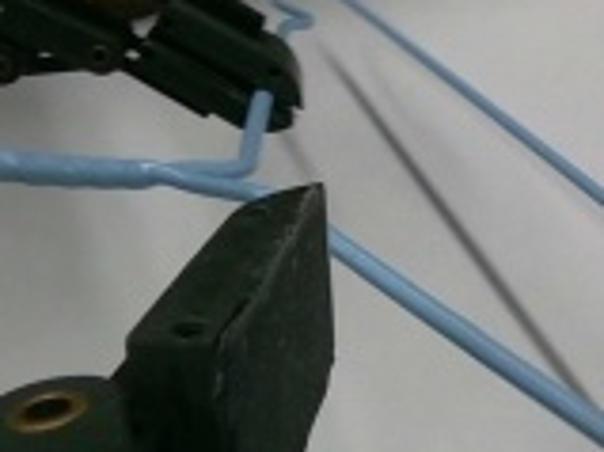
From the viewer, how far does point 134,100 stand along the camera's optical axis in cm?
37.4

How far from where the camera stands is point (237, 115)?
0.224 meters

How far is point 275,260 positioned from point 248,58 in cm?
13.7

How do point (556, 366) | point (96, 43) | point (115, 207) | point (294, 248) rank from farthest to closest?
point (115, 207) > point (556, 366) > point (96, 43) > point (294, 248)

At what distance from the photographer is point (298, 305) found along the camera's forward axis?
9.4 cm

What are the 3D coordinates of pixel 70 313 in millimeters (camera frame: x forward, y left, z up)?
(298, 73, -28)

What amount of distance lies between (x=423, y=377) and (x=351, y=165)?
0.102 metres

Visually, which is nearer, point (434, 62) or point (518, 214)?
point (518, 214)

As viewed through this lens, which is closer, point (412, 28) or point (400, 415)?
point (400, 415)

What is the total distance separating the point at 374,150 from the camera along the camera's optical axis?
331 mm

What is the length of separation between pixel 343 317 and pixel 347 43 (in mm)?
156

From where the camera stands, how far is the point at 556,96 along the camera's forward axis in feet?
1.101

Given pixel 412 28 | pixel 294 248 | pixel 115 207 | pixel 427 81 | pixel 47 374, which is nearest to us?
pixel 294 248

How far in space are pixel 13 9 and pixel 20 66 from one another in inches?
0.58

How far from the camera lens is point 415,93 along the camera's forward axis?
1.156 feet

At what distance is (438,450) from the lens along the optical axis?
238 mm

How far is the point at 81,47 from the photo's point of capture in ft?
0.717

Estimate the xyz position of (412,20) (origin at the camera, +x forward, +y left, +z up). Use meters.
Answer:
(0.390, -0.053, 0.098)

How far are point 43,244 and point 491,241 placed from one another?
0.160m

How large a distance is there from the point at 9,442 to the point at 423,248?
230 mm

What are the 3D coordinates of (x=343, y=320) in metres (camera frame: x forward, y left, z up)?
(0.276, -0.015, -0.031)

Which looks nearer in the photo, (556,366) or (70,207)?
(556,366)

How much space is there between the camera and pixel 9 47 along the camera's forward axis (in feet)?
0.720
